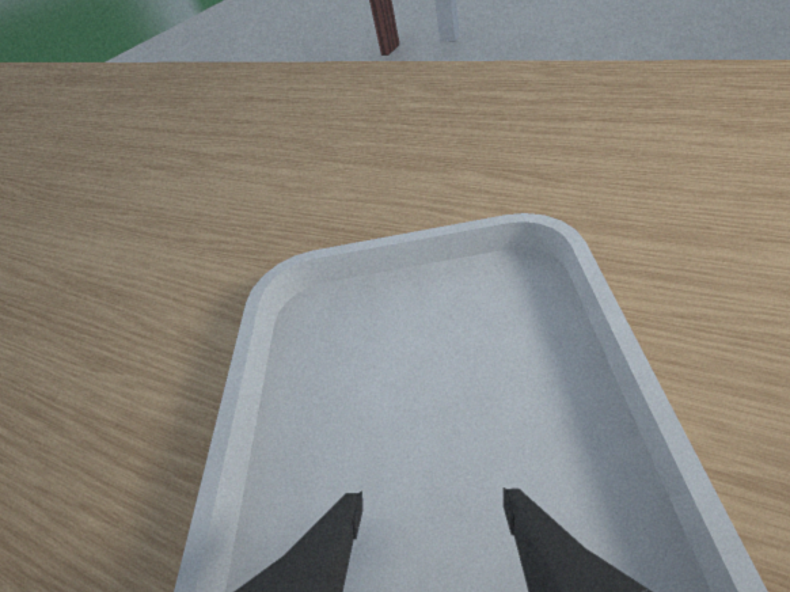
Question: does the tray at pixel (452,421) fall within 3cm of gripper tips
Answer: No.

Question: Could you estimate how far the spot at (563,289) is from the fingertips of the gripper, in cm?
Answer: 13.9cm from the fingertips.

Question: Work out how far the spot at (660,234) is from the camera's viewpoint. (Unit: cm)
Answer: Roughly 25.7cm from the viewpoint.

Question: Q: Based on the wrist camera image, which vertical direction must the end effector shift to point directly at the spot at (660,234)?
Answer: Up.

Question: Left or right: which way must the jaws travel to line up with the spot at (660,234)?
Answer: Confirmed: right.

